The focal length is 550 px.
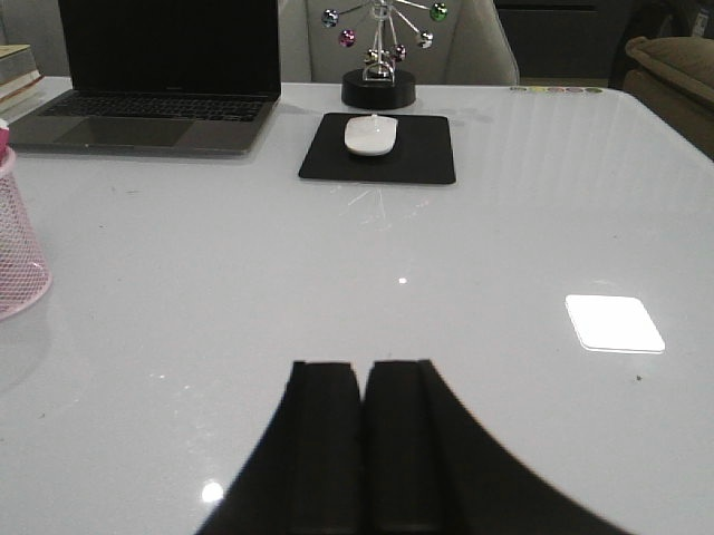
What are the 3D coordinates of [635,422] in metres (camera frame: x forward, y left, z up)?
(0.306, -0.155, -0.093)

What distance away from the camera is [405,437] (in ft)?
0.30

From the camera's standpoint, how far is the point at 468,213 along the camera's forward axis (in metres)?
0.51

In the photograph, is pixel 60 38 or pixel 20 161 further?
pixel 60 38

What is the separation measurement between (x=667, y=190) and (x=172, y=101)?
1.995ft

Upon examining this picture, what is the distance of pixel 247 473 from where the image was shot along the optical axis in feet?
0.26

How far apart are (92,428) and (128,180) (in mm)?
327

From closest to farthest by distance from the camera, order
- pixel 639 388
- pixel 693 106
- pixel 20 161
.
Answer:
pixel 639 388 < pixel 20 161 < pixel 693 106

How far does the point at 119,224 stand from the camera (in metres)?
0.49

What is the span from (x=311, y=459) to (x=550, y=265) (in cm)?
39.0

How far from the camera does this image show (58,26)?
1.12 metres

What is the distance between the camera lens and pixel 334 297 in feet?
1.31

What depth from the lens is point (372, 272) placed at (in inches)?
16.81

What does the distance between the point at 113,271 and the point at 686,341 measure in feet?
1.35

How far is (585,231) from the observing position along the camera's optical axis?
48.3 centimetres

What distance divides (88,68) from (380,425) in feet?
2.75

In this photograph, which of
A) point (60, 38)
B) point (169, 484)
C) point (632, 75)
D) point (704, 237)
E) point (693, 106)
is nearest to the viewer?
point (169, 484)

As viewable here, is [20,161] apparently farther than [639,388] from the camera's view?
Yes

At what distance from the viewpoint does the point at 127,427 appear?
302 mm

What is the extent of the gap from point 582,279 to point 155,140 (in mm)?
475

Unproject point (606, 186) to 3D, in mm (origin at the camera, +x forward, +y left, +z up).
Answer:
(557, -254, 68)

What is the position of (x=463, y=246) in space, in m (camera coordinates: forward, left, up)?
(0.461, -0.092, 0.006)

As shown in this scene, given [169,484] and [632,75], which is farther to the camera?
[632,75]
